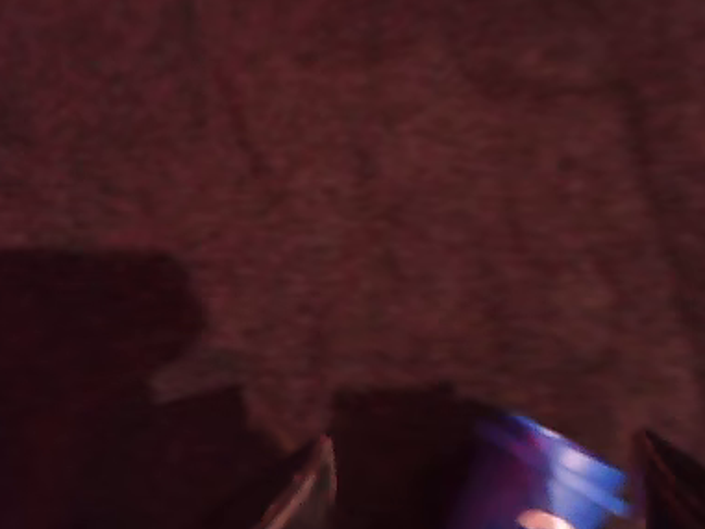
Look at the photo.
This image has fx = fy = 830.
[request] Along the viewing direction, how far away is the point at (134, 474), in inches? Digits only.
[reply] 8.5
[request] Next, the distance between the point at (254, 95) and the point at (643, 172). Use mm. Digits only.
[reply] 112
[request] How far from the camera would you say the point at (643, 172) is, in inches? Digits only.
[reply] 8.3
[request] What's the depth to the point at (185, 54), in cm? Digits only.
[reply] 25.8
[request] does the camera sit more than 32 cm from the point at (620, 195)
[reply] No
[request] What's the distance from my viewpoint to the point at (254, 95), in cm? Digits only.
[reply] 24.6
